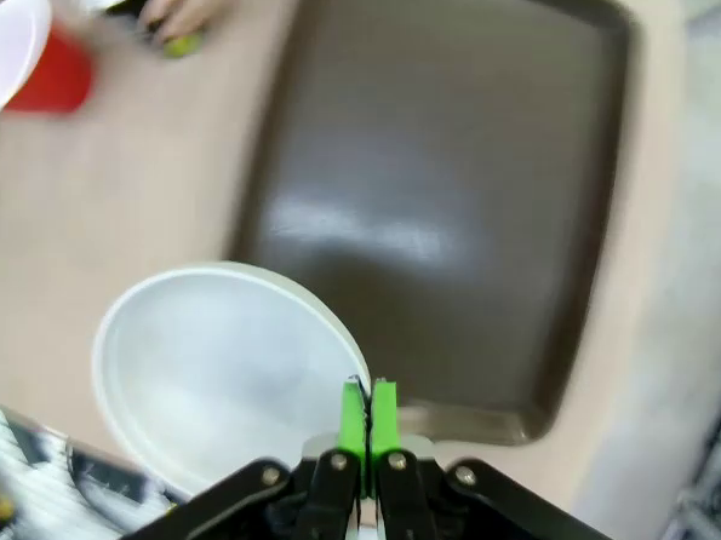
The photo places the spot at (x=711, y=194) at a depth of 1.068 metres.
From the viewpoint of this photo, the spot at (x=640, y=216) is 0.325 metres away.
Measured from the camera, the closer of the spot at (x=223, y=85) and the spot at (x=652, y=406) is the spot at (x=223, y=85).
